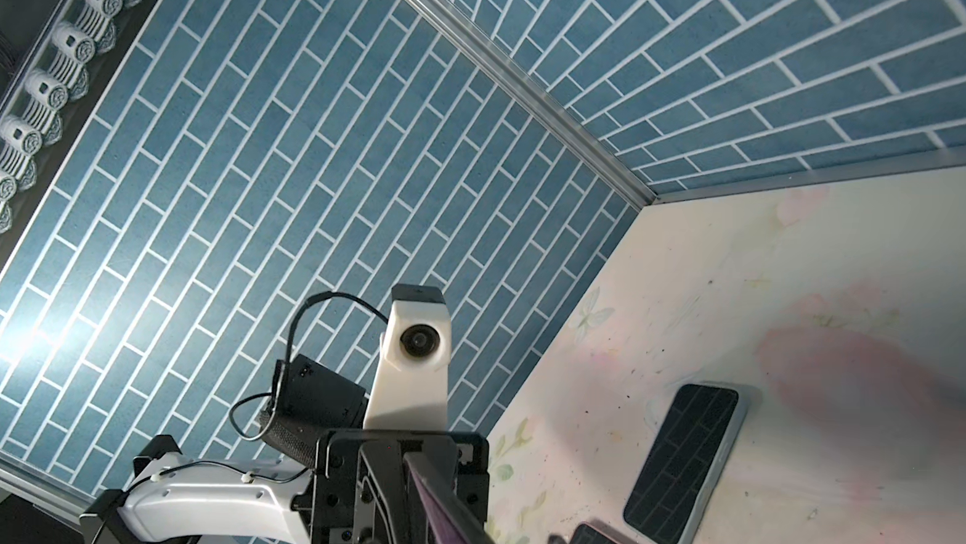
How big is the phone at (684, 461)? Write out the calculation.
True size ≈ 14.8 cm
Edge pixels: (651, 540), (717, 386)
Size in the image = √((717 - 651)² + (540 - 386)²) = 168 px
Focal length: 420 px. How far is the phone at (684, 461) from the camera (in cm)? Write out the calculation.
Depth = focal length · true size / size in the image = 420 · 14.8 / 168 = 37.0 cm
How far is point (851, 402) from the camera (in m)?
0.307
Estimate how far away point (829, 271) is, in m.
0.379
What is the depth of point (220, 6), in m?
0.654
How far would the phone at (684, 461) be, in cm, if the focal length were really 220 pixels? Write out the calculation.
Depth = focal length · true size / size in the image = 220 · 14.8 / 168 = 19.4 cm
